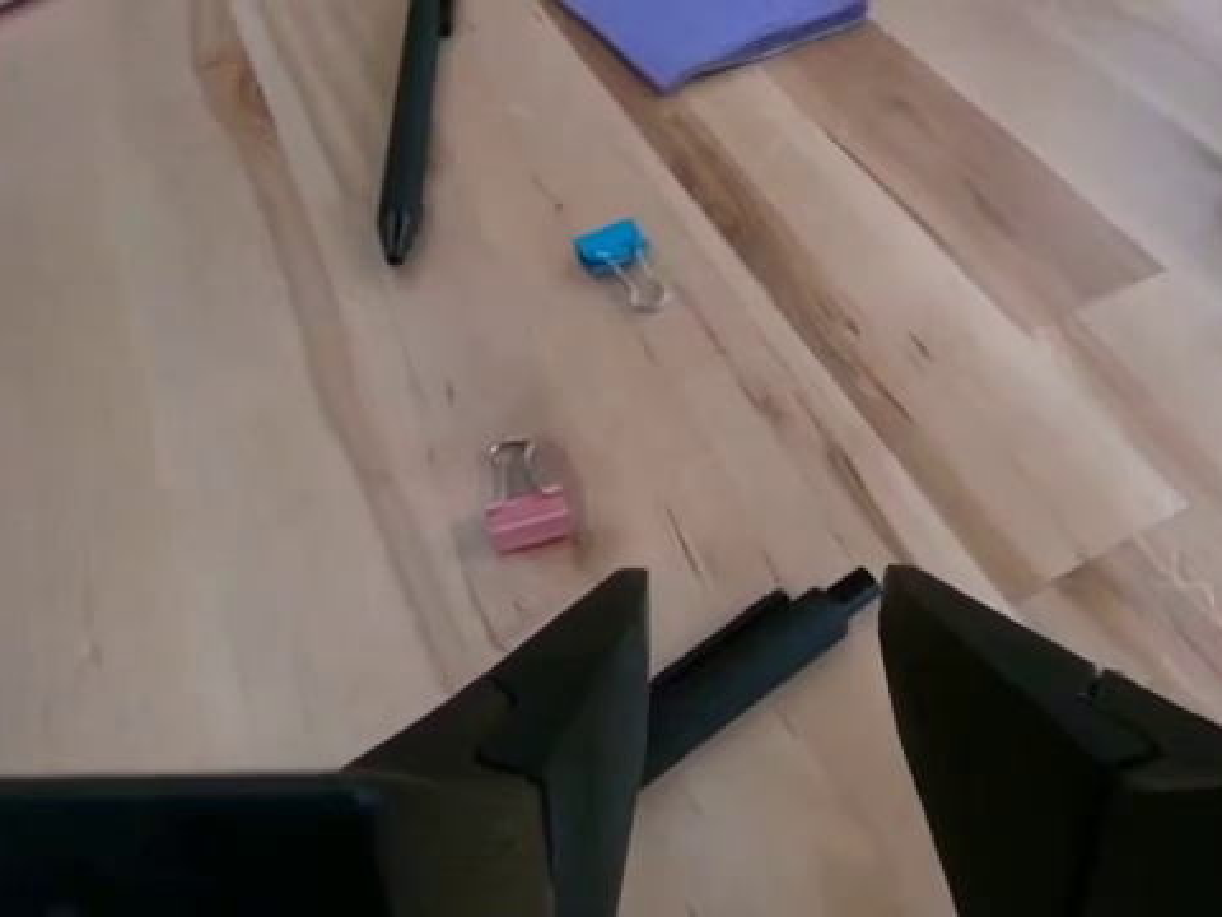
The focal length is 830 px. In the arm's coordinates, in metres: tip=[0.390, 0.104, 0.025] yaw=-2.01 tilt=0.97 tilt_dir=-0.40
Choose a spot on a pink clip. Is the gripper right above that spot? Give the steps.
Pink clip: pixel (525, 518)
Where the gripper would land: (777, 680)
Error right in the picture ≈ -0.044 m
Error up in the picture ≈ 0.031 m
Picture right, in the arm's axes = (cos(yaw), sin(yaw)) = (cos(-2.01), sin(-2.01)) = (-0.425, -0.905)
Picture up, in the arm's axes = (-sin(yaw), cos(yaw)) = (0.905, -0.425)
Move = error right × picture right + error up × picture up = -0.044 × (-0.425, -0.905) + 0.031 × (0.905, -0.425) = (0.047, 0.027) m
Goal = tip + move = (0.390, 0.104) + (0.047, 0.027) = (0.437, 0.131) m
Length of the move = √(0.047² + 0.027²) = 0.054 m
Lined up (within 0.02 m)? 0.054 ≥ 0.02, so no
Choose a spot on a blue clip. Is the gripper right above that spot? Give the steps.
Blue clip: pixel (614, 245)
Where the gripper would land: (777, 680)
Error right in the picture ≈ -0.032 m
Error up in the picture ≈ 0.102 m
Picture right, in the arm's axes = (cos(yaw), sin(yaw)) = (cos(-2.01), sin(-2.01)) = (-0.425, -0.905)
Picture up, in the arm's axes = (-sin(yaw), cos(yaw)) = (0.905, -0.425)
Move = error right × picture right + error up × picture up = -0.032 × (-0.425, -0.905) + 0.102 × (0.905, -0.425) = (0.106, -0.014) m
Goal = tip + move = (0.390, 0.104) + (0.106, -0.014) = (0.496, 0.090) m
Length of the move = √(0.106² + (-0.014)²) = 0.107 m
Lined up (within 0.02 m)? 0.107 ≥ 0.02, so no
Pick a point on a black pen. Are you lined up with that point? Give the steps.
Black pen: pixel (749, 661)
Where the gripper would land: (777, 680)
Error right in the picture ≈ -0.005 m
Error up in the picture ≈ 0.003 m
Picture right, in the arm's axes = (cos(yaw), sin(yaw)) = (cos(-2.01), sin(-2.01)) = (-0.425, -0.905)
Picture up, in the arm's axes = (-sin(yaw), cos(yaw)) = (0.905, -0.425)
Move = error right × picture right + error up × picture up = -0.005 × (-0.425, -0.905) + 0.003 × (0.905, -0.425) = (0.005, 0.003) m
Goal = tip + move = (0.390, 0.104) + (0.005, 0.003) = (0.395, 0.107) m
Length of the move = √(0.005² + 0.003²) = 0.006 m
Lined up (within 0.02 m)? 0.006 < 0.02, so yes
